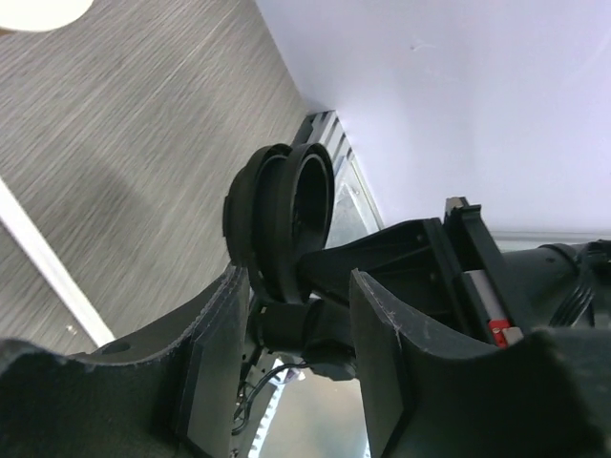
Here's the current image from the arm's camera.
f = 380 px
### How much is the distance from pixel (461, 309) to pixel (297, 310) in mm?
Estimated: 219 mm.

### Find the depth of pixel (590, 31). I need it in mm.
Close to 368 mm.

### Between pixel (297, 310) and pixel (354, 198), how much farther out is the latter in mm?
By about 237 mm.

